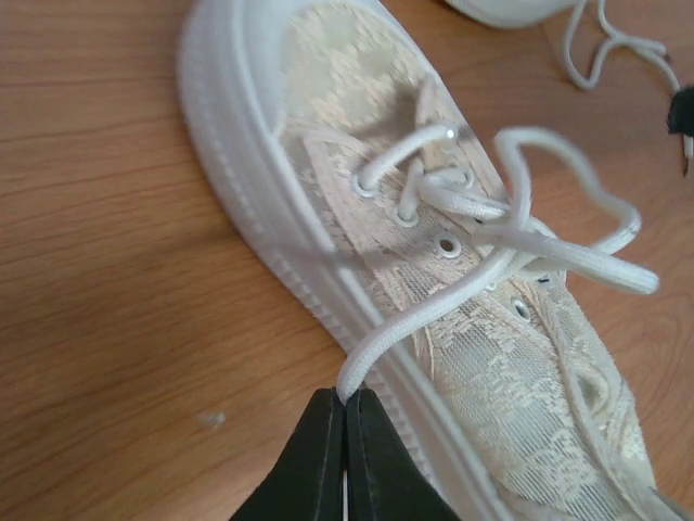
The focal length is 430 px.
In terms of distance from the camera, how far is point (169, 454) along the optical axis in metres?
0.131

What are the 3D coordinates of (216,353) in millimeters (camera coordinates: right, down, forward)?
(-43, 31, 145)

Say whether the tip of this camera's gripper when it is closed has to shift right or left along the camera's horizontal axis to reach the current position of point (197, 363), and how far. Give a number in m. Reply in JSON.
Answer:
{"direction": "left", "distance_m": 0.049}

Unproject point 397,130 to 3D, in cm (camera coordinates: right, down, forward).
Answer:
(2.1, -5.1, 16.5)

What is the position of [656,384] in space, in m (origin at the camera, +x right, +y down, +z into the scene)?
(0.179, 0.070, 0.239)

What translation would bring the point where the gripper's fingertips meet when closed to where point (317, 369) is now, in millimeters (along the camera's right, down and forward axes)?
(-10, 5, 63)

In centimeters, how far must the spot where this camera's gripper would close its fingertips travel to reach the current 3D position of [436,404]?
4.2

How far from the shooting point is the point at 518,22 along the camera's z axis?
0.264 m

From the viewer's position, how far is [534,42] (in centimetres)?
28.1

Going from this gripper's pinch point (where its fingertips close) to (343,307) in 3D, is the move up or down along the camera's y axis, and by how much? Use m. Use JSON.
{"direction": "up", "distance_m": 0.020}

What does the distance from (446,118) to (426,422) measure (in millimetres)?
102

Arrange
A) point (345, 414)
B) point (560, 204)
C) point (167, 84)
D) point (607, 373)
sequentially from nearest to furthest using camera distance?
1. point (345, 414)
2. point (607, 373)
3. point (167, 84)
4. point (560, 204)

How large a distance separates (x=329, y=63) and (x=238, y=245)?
72mm

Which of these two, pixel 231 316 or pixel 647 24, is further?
pixel 647 24

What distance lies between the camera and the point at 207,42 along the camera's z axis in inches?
5.21

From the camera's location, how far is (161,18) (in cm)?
17.0

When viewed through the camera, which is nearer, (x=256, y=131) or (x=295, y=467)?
(x=295, y=467)

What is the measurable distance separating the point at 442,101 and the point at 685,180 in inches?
10.80

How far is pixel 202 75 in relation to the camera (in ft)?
0.445

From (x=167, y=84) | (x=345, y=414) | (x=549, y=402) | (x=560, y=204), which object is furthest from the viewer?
(x=560, y=204)

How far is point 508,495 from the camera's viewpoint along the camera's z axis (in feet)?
0.392

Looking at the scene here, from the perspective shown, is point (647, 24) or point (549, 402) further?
point (647, 24)

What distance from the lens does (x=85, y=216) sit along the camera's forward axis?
0.139m

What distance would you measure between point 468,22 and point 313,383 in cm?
23.2

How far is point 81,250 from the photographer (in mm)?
136
